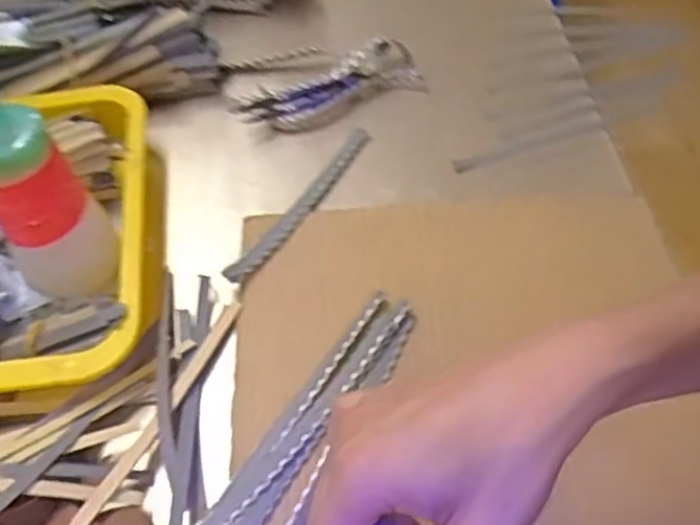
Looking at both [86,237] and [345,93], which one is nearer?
[86,237]

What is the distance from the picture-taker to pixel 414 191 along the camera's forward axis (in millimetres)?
542

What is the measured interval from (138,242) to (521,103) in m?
0.321

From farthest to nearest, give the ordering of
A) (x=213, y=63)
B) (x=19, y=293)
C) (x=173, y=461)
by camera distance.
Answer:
(x=213, y=63), (x=19, y=293), (x=173, y=461)

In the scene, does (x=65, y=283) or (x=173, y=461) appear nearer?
(x=173, y=461)

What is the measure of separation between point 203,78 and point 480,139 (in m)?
0.229

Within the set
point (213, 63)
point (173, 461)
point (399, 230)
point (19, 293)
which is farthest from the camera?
point (213, 63)

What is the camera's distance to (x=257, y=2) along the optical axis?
26.70 inches

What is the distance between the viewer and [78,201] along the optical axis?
0.448 meters

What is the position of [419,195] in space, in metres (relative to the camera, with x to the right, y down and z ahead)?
(0.050, -0.049, 0.540)

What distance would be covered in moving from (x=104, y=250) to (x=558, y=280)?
30.8 centimetres

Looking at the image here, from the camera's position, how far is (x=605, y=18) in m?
0.691

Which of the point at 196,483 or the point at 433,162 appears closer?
the point at 196,483

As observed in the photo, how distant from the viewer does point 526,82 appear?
2.012ft

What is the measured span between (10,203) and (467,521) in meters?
0.314

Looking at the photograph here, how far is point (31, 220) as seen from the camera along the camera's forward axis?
42.6 cm

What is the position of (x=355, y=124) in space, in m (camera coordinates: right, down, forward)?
(0.004, -0.109, 0.587)

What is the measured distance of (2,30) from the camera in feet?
2.022

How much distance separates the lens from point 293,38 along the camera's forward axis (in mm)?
673

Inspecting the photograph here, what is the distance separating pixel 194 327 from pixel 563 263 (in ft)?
0.831

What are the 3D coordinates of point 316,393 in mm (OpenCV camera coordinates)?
(-20, 78, 435)

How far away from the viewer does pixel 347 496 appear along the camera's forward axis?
25.7cm

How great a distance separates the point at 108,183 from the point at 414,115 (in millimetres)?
245
